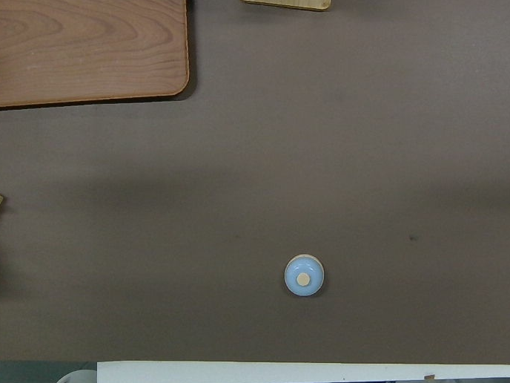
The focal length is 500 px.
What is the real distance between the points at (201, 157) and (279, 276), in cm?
23.5
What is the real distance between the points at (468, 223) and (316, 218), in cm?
25.3
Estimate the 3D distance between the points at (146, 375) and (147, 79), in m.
0.483
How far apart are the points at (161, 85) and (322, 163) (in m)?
0.300
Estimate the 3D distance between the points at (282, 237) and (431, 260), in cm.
25.0
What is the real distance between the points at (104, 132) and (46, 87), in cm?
12.5
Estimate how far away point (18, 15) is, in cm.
86.9
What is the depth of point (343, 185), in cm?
84.4
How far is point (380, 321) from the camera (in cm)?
82.7
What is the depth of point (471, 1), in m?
0.874
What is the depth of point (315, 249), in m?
0.836
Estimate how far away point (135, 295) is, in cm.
82.3
